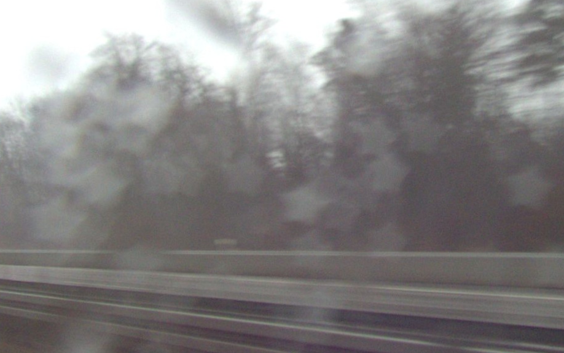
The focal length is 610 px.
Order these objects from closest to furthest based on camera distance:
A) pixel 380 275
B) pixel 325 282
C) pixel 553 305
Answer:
pixel 553 305 < pixel 380 275 < pixel 325 282

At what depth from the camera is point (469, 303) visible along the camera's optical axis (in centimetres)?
355

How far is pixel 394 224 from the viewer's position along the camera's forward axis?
410 cm

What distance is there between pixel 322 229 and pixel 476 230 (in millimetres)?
1245

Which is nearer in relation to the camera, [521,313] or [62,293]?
[521,313]

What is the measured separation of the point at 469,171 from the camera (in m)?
36.8

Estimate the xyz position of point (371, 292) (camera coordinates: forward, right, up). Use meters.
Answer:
(4.16, 0.62, -0.78)

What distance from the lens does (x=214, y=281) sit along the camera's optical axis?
5.33 meters

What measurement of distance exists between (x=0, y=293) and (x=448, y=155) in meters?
30.4

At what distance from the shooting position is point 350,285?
4.29 m

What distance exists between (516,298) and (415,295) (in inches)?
26.4

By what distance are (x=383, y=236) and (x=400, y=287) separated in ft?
1.18

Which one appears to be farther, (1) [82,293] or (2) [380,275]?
(1) [82,293]

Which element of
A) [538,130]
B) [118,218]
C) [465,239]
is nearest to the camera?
[465,239]

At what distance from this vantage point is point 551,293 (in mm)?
3260

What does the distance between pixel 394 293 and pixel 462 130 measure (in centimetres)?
3477

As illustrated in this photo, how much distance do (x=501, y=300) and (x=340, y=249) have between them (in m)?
1.48

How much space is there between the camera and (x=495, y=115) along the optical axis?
35406 millimetres

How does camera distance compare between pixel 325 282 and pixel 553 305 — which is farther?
pixel 325 282

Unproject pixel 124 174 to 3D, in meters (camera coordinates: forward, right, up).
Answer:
(69.89, -17.07, 0.01)

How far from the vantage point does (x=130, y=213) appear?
63.1 metres

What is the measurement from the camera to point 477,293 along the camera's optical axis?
3.53 metres

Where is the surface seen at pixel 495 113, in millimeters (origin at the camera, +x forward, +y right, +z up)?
(35308, 12582, 3609)
